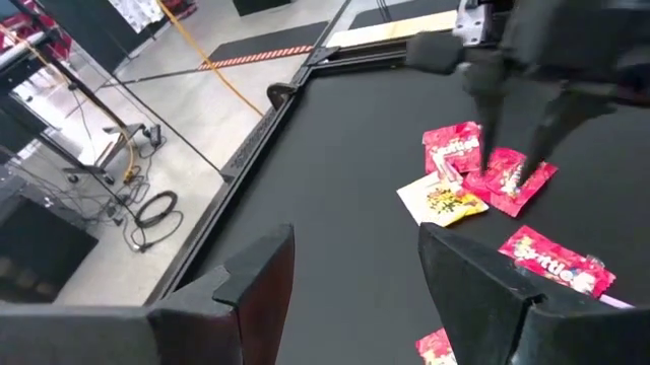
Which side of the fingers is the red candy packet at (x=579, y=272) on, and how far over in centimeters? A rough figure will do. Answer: right by 21
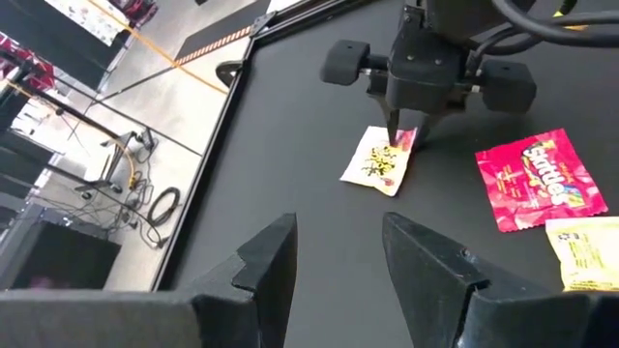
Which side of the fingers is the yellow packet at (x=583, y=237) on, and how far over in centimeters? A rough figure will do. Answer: right by 19
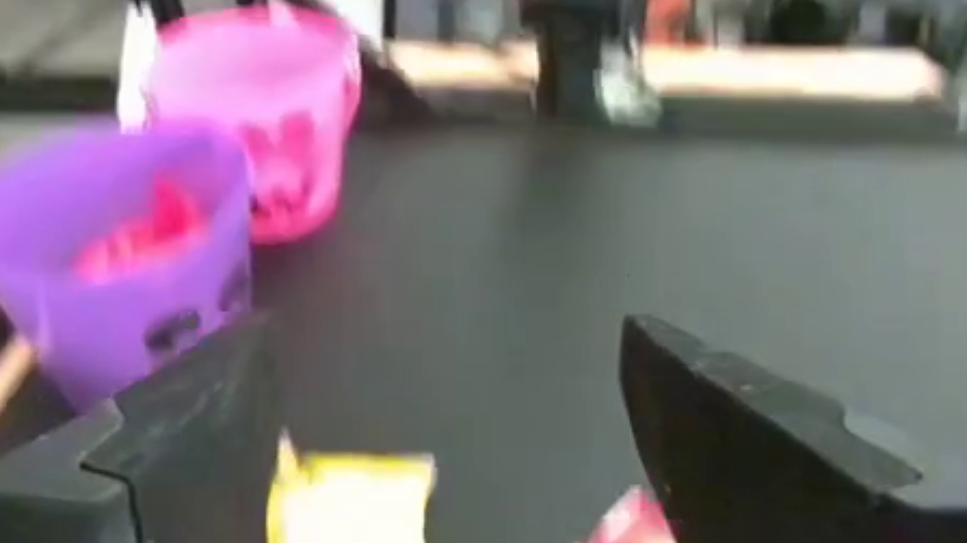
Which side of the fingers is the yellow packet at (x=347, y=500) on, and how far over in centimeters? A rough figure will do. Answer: left by 3
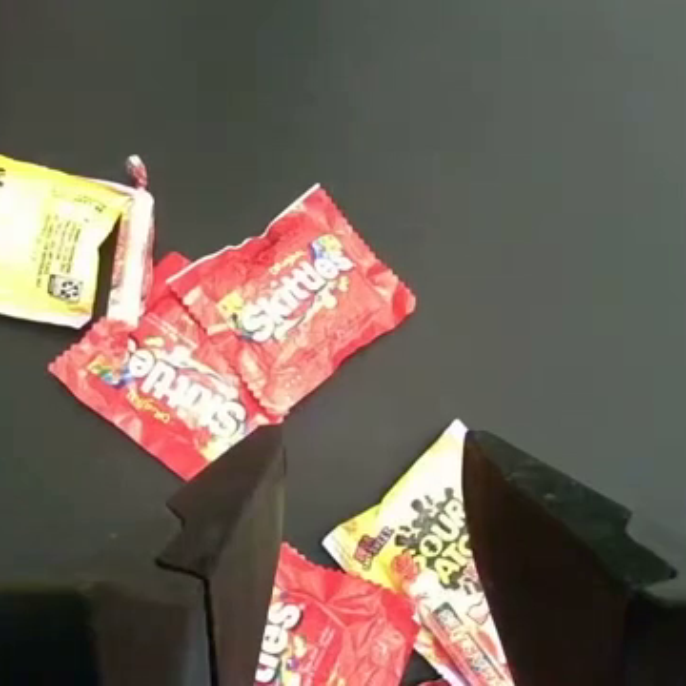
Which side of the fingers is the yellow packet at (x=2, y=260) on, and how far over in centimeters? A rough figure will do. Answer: left by 14
